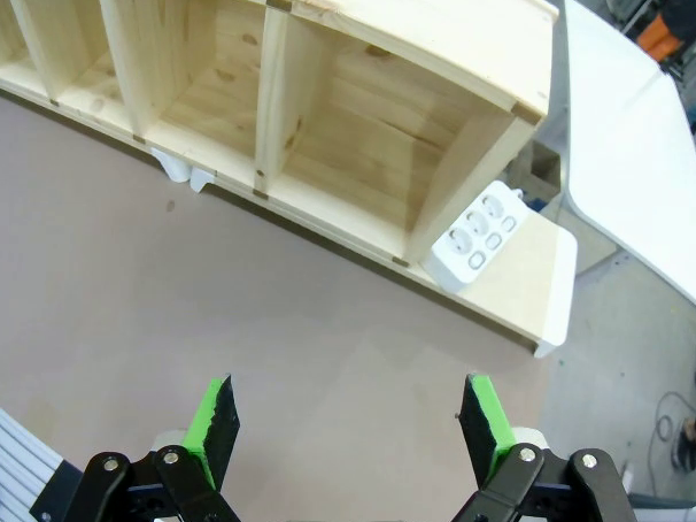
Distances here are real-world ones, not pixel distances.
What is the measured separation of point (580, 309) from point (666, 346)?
74.3 cm

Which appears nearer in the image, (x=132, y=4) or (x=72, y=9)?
(x=132, y=4)

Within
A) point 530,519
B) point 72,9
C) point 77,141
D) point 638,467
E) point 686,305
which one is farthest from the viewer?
point 686,305

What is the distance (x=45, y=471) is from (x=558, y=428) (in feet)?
5.60

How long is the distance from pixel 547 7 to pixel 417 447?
520 mm

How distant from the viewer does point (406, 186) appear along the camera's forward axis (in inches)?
21.09

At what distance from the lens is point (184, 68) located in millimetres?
490

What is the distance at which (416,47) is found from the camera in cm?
25.2

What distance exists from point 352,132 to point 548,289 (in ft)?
1.16

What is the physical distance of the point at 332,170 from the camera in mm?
520

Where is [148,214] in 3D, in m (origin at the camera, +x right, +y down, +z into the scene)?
(-0.269, -0.064, 0.516)

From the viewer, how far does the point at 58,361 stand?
0.41 m

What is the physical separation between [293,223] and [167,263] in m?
0.18

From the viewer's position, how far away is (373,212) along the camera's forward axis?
510mm

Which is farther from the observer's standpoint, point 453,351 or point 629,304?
point 629,304

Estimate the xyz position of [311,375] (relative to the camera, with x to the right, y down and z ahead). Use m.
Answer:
(-0.043, 0.136, 0.483)

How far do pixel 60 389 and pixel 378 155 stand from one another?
508 millimetres

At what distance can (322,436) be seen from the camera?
0.46 m

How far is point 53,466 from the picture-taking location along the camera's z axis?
46.2 centimetres

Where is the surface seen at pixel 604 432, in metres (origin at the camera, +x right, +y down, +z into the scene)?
(1.156, 0.759, 1.502)

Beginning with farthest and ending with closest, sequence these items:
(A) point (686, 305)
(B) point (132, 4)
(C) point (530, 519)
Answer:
(A) point (686, 305)
(C) point (530, 519)
(B) point (132, 4)

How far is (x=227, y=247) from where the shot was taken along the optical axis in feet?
1.72

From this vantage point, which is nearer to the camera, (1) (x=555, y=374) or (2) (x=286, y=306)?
(2) (x=286, y=306)
